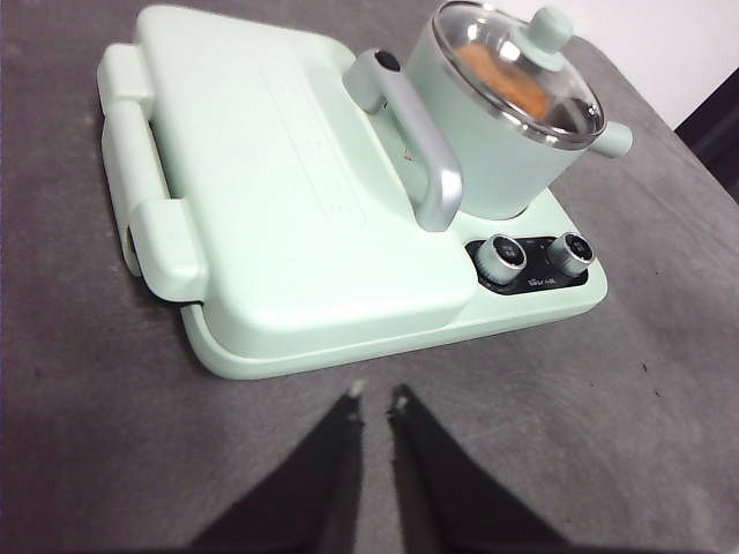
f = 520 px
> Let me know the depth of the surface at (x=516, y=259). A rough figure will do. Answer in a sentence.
Measured from the camera, the surface at (x=516, y=259) is 38 centimetres away.
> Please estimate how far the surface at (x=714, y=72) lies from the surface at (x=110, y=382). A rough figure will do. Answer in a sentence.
The Euclidean distance from the surface at (x=714, y=72) to the surface at (x=110, y=382) measures 151 centimetres.
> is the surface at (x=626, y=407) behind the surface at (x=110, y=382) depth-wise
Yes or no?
yes
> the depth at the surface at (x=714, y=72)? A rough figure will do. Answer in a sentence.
In this image, the depth of the surface at (x=714, y=72) is roughly 129 centimetres.
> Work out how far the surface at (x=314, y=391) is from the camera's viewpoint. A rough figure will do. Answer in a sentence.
Relative to the camera, the surface at (x=314, y=391) sits at a depth of 33 centimetres.
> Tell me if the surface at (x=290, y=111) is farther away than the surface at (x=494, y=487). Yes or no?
yes
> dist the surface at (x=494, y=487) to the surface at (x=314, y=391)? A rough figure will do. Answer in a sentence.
Going straight from the surface at (x=494, y=487) to the surface at (x=314, y=391) covers 26 centimetres.
